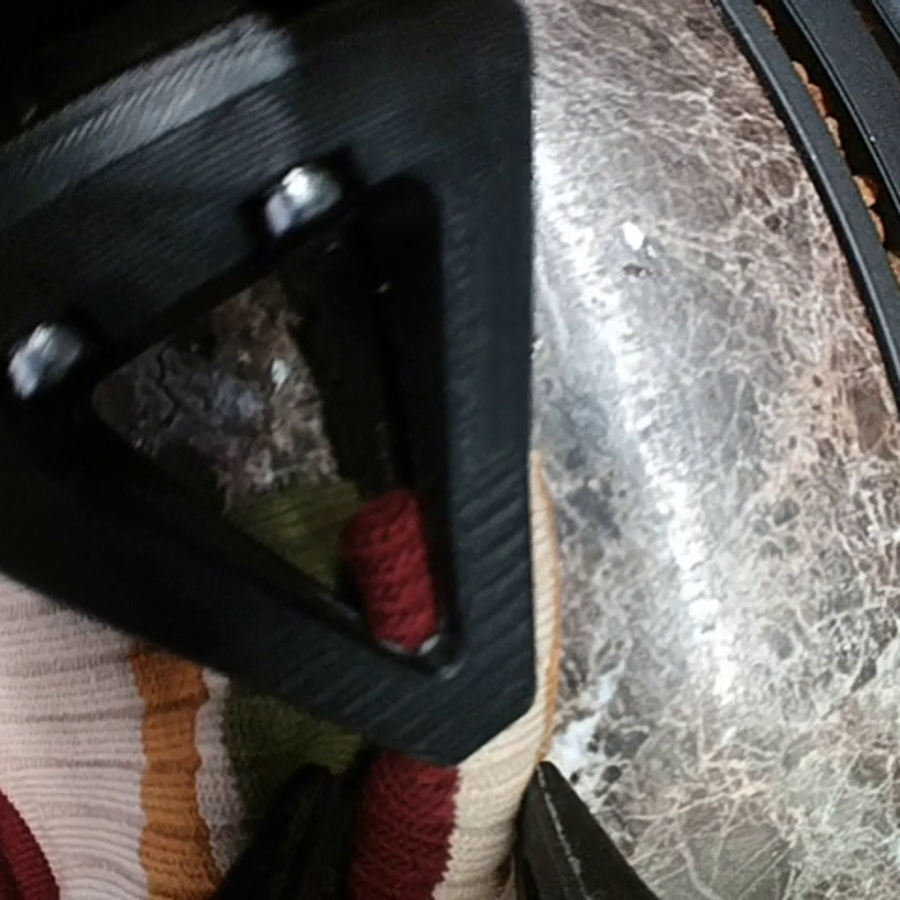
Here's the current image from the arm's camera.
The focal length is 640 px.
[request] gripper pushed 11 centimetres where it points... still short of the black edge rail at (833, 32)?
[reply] No
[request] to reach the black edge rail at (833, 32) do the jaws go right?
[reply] Yes
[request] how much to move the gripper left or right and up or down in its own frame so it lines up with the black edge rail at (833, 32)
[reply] 9.0 centimetres to the right and 13.1 centimetres up
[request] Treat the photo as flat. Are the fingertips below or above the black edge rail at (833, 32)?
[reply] Below
